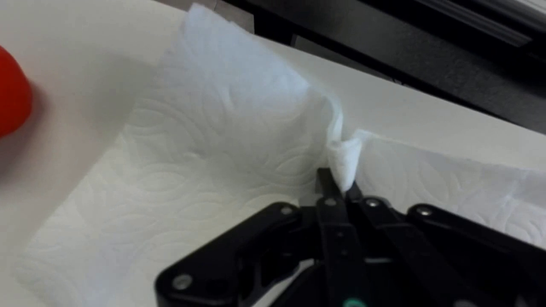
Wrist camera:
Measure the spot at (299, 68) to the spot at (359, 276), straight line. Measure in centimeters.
~14.1 centimeters
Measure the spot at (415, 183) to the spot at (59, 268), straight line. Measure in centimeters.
~19.7 centimeters
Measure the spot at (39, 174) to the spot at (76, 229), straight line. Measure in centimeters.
~3.8 centimeters
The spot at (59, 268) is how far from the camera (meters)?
~0.164 meters
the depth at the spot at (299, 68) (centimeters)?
~19.2 centimeters
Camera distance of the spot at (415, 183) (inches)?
~6.9 inches
